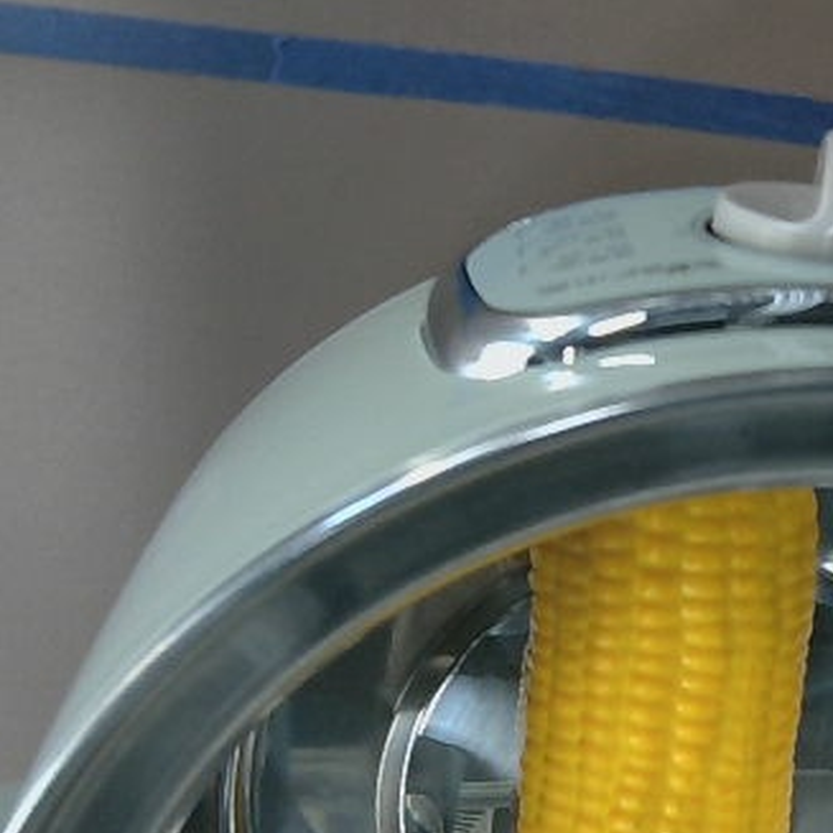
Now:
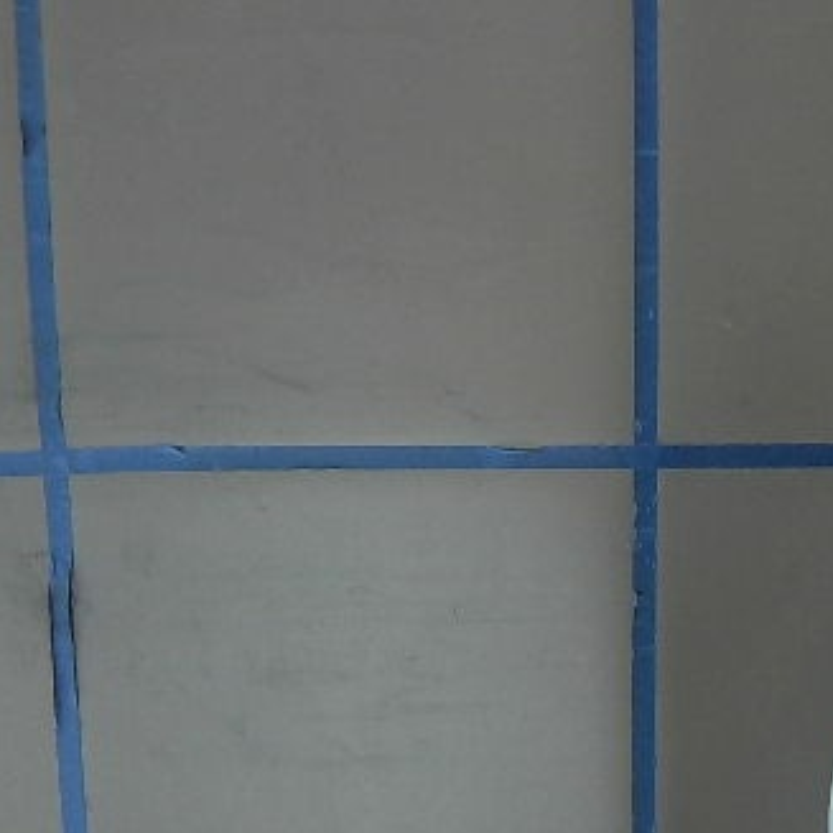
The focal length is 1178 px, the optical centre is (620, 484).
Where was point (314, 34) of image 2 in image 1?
out of view
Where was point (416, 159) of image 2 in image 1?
out of view
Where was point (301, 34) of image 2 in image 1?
out of view
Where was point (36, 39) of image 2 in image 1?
out of view
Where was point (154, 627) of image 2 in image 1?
out of view
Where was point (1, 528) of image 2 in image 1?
out of view
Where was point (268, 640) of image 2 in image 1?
out of view
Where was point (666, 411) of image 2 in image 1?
out of view
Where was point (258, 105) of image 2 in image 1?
out of view
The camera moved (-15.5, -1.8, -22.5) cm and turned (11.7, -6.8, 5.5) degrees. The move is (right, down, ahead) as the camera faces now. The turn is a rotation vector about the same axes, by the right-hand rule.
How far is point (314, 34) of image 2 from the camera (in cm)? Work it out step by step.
Same point in image 1: out of view, so can't triangulate
Estimated depth ≈ 46.1 cm
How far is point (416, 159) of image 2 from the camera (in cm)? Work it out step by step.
Same point in image 1: out of view, so can't triangulate
Estimated depth ≈ 46.8 cm
